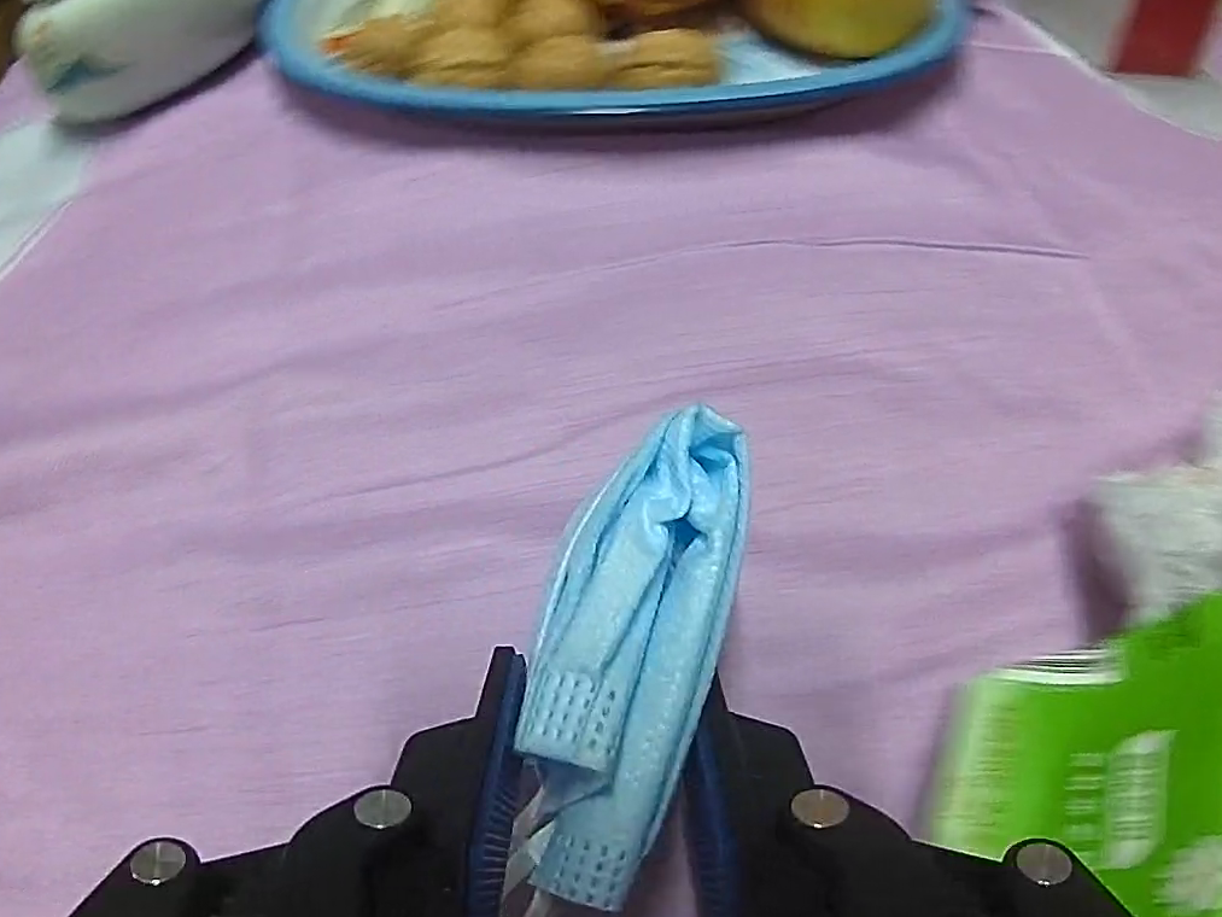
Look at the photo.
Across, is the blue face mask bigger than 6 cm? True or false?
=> false
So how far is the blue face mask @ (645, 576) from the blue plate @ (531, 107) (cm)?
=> 16 cm
